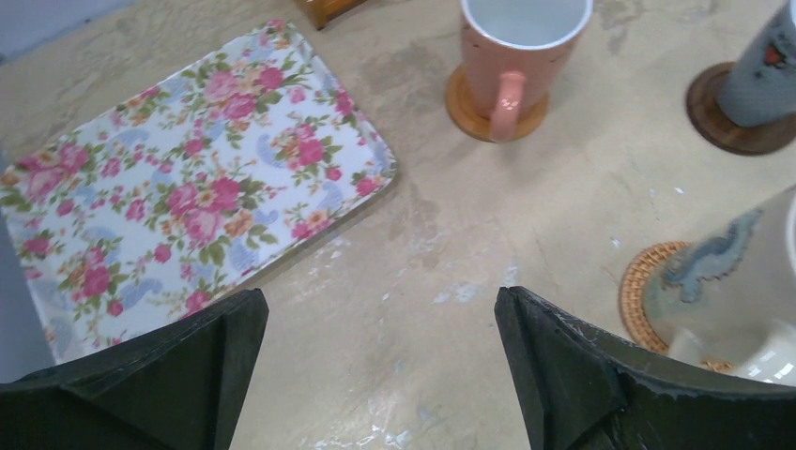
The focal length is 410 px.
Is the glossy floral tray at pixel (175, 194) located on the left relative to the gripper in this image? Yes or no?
yes
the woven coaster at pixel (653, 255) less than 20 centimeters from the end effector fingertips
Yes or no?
no
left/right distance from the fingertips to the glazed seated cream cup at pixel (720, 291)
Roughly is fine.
right: 17 centimeters
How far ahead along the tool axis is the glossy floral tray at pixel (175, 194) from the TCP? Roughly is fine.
about 17 centimeters
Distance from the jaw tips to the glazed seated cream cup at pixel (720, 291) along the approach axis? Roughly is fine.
about 3 centimeters
